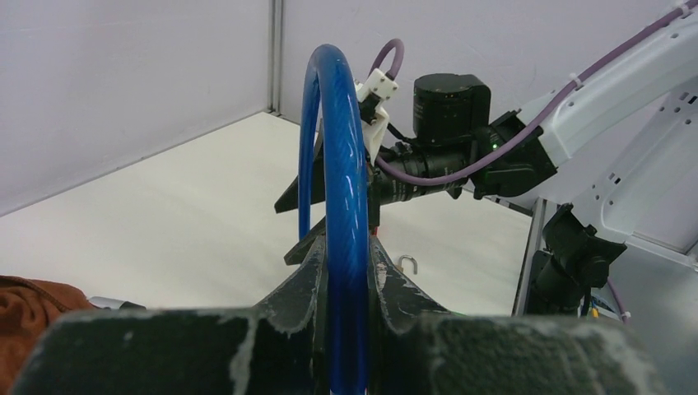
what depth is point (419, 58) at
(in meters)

0.769 meters

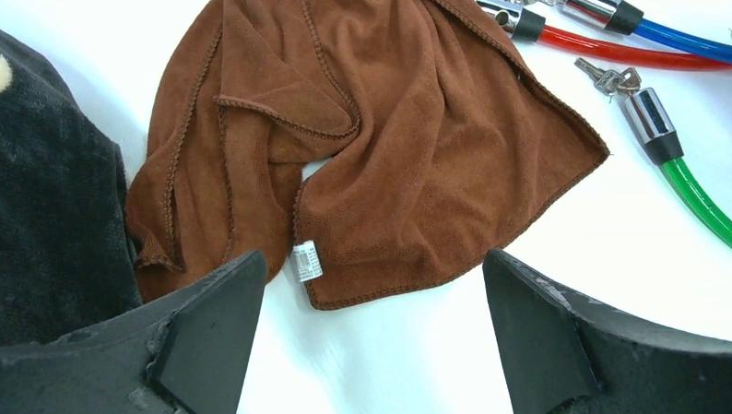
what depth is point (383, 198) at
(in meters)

0.270 meters

